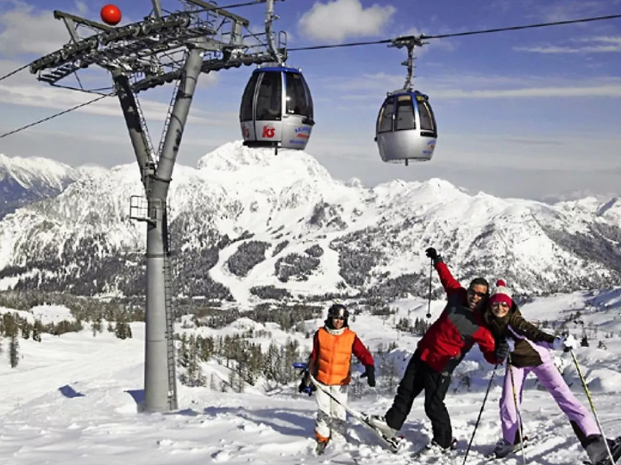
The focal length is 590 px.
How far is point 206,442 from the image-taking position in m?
10.6

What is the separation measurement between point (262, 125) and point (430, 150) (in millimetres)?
4148

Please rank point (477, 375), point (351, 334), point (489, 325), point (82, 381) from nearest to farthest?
1. point (489, 325)
2. point (351, 334)
3. point (82, 381)
4. point (477, 375)

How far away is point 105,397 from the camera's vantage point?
57.9 feet

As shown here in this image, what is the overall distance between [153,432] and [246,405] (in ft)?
12.9

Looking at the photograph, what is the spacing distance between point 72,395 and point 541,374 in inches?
655

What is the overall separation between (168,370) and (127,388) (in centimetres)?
324

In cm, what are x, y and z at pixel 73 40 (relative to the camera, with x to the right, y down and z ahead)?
(-720, -583, 1752)

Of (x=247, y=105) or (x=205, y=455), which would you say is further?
(x=247, y=105)

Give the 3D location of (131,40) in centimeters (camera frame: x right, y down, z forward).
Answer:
(-508, -547, 1643)

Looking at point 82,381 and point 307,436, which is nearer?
point 307,436

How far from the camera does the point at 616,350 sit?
6693cm

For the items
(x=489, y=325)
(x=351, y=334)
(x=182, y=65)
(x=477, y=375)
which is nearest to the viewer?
(x=489, y=325)

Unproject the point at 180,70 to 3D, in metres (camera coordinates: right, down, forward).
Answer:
(-3.87, -4.83, 17.29)

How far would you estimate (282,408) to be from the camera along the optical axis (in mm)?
14594

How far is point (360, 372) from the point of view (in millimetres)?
70083

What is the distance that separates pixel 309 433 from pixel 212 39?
1131cm

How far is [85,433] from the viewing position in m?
11.9

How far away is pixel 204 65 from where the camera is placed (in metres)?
17.4

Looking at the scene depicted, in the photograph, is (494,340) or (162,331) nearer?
(494,340)

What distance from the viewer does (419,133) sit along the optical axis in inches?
556

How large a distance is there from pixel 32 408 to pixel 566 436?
14.0 m

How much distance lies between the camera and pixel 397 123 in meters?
14.2
